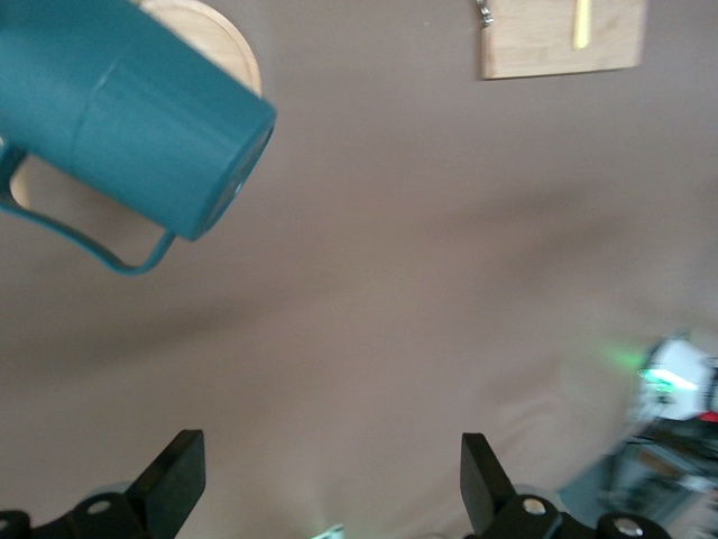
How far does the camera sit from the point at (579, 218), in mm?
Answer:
around 764 mm
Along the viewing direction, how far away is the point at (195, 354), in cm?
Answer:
around 47.5 cm
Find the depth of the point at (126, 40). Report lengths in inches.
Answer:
around 6.4 in
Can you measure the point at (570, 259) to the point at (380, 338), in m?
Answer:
around 0.411 m
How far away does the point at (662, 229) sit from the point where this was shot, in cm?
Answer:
around 92.9 cm
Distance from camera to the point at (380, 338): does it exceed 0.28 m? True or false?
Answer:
true
